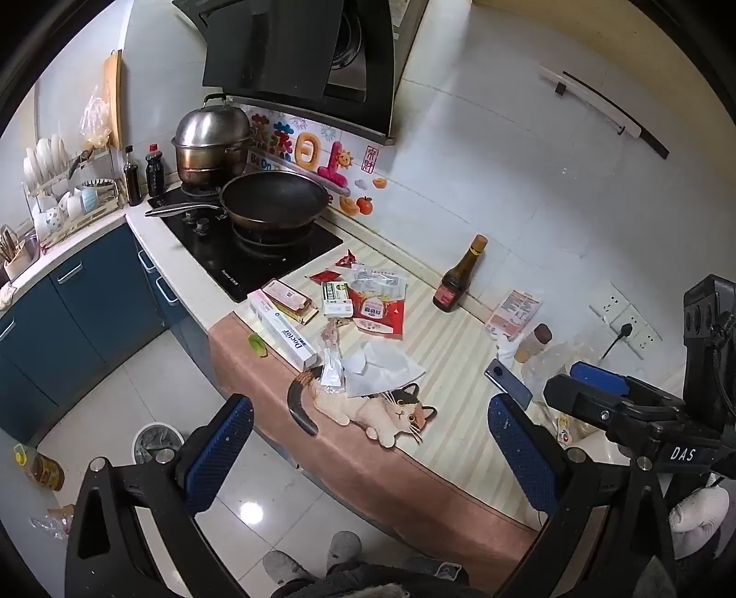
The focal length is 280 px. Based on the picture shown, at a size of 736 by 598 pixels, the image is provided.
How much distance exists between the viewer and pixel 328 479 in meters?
0.563

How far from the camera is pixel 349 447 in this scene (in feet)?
1.547

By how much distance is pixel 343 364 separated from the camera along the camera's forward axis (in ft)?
1.861

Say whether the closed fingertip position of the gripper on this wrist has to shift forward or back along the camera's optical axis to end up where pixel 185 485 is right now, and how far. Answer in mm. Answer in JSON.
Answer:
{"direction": "back", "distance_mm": 71}

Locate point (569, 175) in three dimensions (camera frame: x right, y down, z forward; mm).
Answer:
(444, -300, 456)

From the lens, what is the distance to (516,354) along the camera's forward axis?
713mm

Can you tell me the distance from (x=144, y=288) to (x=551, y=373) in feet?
5.160

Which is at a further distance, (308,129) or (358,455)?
(308,129)

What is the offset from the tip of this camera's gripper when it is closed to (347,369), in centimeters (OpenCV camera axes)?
(-4.4, 8.4, 43.1)

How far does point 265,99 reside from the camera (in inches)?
27.08

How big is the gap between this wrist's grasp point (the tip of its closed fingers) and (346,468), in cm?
43.7

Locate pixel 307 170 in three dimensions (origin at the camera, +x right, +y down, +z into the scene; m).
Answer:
(-0.218, -0.490, 0.880)

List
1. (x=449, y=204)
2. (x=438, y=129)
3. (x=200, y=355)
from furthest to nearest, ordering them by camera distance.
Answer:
(x=200, y=355)
(x=449, y=204)
(x=438, y=129)

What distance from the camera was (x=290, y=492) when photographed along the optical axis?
974 mm

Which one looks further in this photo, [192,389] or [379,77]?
[192,389]

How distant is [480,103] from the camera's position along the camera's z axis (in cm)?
47.8

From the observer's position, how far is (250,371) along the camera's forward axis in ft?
1.694

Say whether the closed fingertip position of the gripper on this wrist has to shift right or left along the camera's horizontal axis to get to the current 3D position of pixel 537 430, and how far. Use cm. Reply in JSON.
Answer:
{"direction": "right", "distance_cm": 5.9}

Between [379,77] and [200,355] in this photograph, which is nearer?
[379,77]

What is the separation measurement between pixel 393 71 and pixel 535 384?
2.719 ft

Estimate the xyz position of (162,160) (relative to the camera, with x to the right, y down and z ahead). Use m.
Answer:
(-0.822, -0.596, 0.771)

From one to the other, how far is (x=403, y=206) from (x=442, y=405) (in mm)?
538

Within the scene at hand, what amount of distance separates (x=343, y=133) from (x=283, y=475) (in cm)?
130.4

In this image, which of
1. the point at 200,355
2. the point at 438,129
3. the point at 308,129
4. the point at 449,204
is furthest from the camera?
the point at 200,355

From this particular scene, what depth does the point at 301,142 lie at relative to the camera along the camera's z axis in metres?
0.820

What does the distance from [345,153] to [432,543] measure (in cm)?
107.2

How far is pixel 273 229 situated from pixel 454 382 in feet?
1.869
